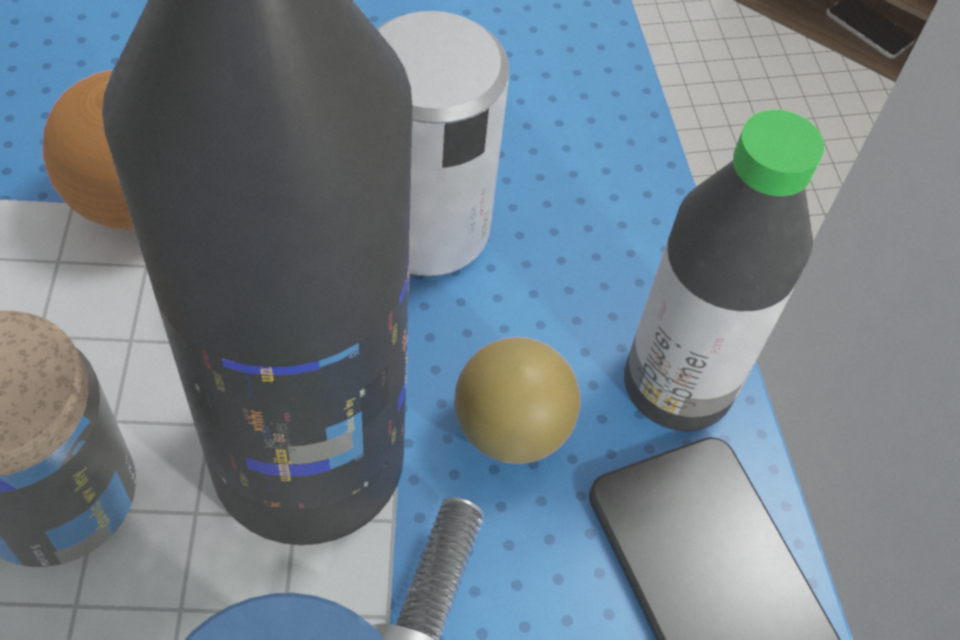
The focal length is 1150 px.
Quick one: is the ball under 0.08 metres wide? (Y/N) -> Y
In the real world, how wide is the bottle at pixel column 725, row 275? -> around 0.053 metres
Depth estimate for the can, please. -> around 0.492 metres
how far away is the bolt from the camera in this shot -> around 0.473 metres
